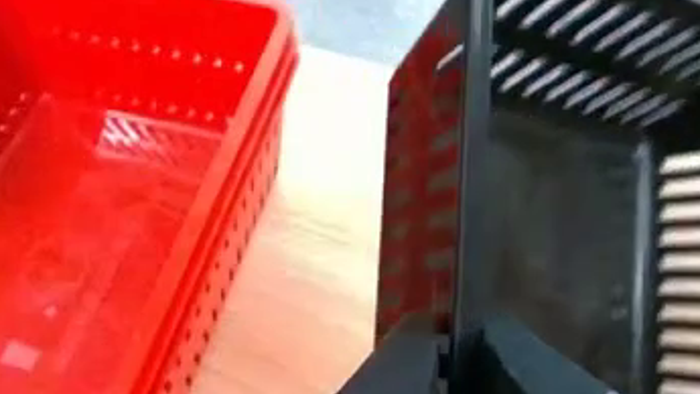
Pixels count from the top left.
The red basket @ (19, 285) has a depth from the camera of 0.385 m.
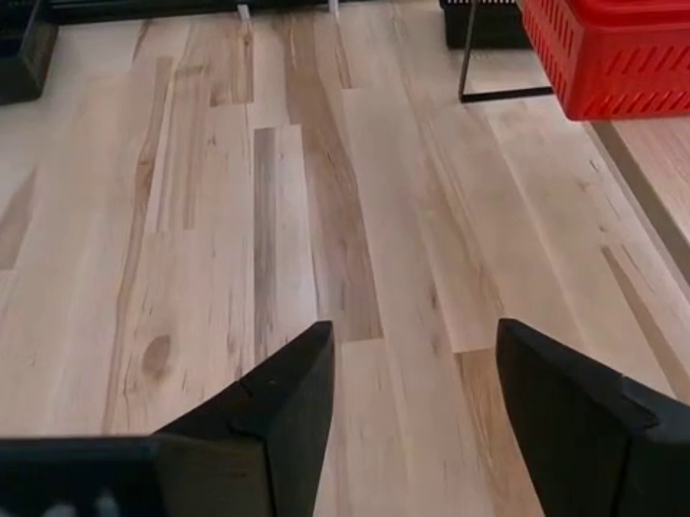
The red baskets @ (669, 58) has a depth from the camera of 0.187 m.
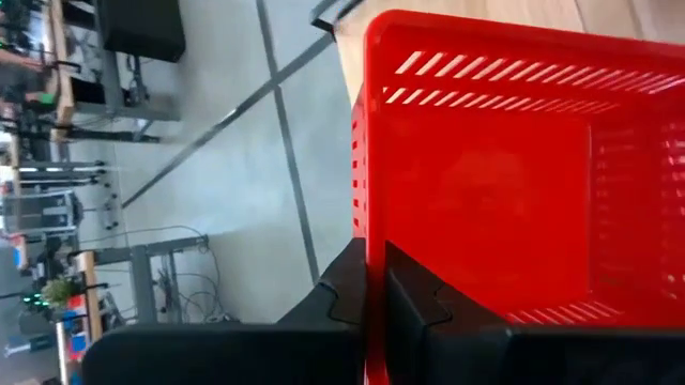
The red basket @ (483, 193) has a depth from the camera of 0.190 m.
